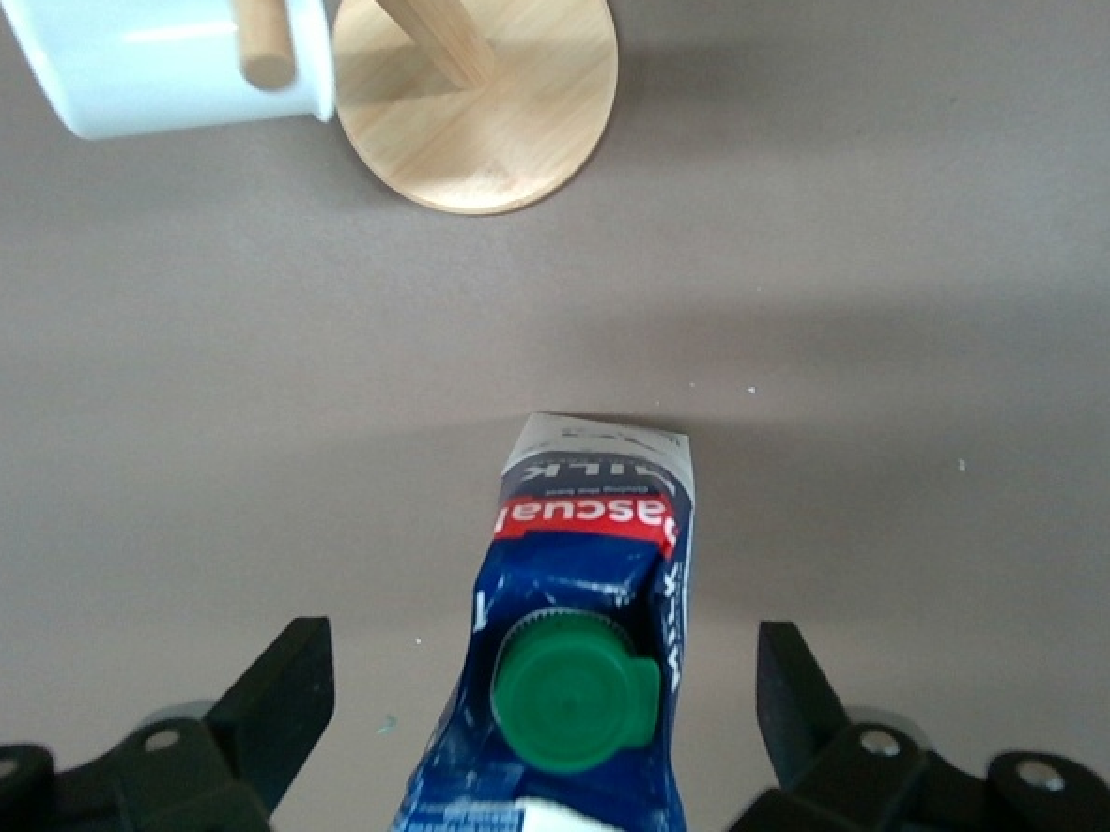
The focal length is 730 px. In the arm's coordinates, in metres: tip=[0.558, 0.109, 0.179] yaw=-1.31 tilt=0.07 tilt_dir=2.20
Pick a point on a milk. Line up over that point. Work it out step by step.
Milk: at (573, 671)
Spot straight below the gripper: (544, 664)
Gap right in the image ~ 0.009 m
Gap up in the image ~ 0.006 m
Image right, in the arm's axes = (cos(yaw), sin(yaw)) = (cos(-1.31), sin(-1.31)) = (0.258, -0.966)
Image up, in the arm's axes = (-sin(yaw), cos(yaw)) = (0.966, 0.258)
Move = gap right * image right + gap up * image up = 0.009 * (0.258, -0.966) + 0.006 * (0.966, 0.258) = (0.008, -0.007) m
Target = tip + move = (0.558, 0.109) + (0.008, -0.007) = (0.566, 0.102) m
Length of the move = sqrt(0.008**2 + (-0.007)**2) = 0.011 m
Lined up to begin with (within 0.02 m)? 0.011 < 0.02, so yes
